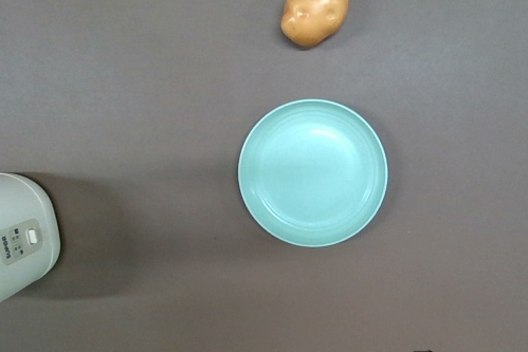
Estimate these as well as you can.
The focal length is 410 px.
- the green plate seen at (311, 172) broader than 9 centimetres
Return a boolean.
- True
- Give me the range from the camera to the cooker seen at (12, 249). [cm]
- 48.5 centimetres.
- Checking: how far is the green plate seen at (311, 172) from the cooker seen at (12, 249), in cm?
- 37.8 centimetres.
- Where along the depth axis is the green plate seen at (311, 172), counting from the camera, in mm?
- 558 millimetres.
